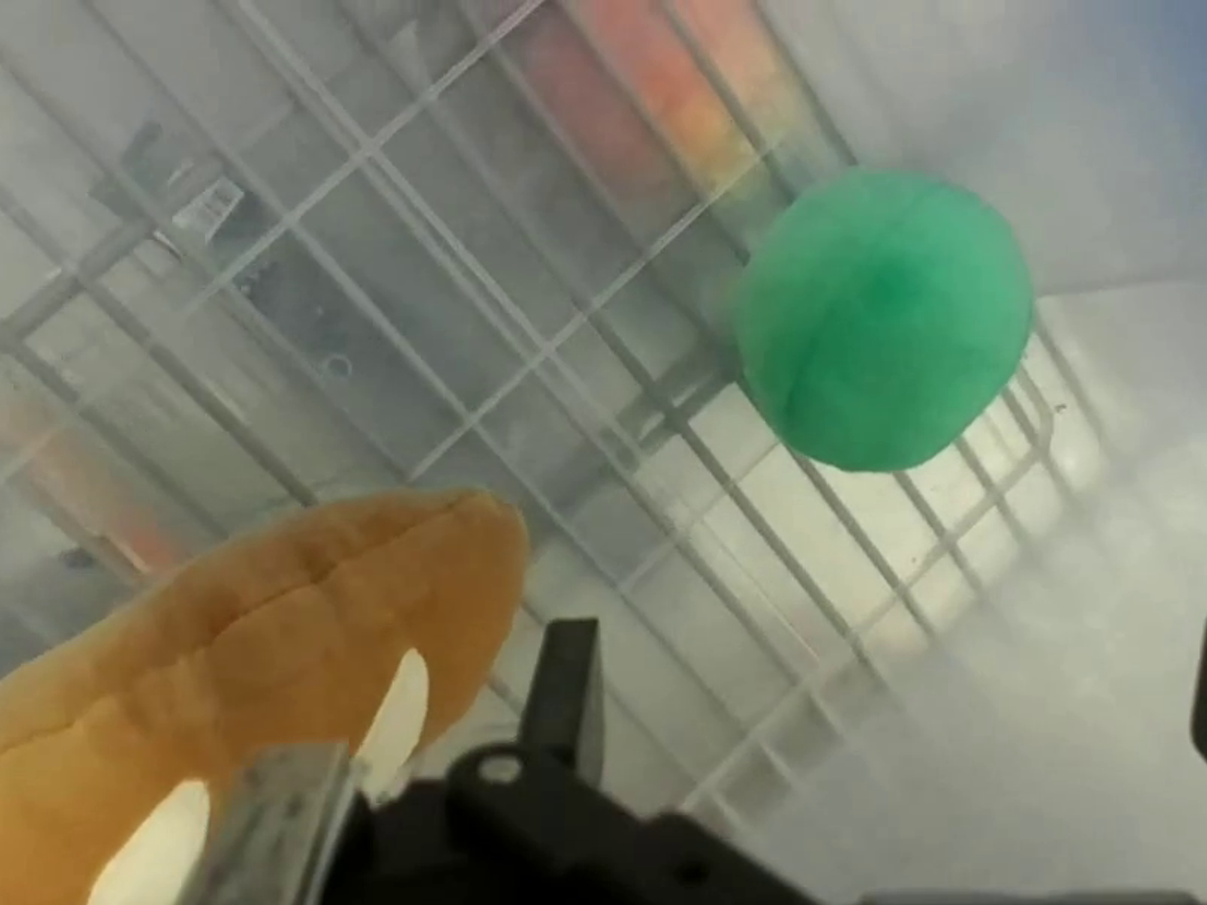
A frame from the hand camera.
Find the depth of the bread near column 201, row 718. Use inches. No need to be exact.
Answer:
That's 8 in.
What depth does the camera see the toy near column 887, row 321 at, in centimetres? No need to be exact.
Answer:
Maybe 23 cm.
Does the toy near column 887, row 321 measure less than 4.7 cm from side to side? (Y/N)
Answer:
N
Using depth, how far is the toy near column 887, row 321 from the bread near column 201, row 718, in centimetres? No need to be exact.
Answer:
Around 16 cm, point to point.
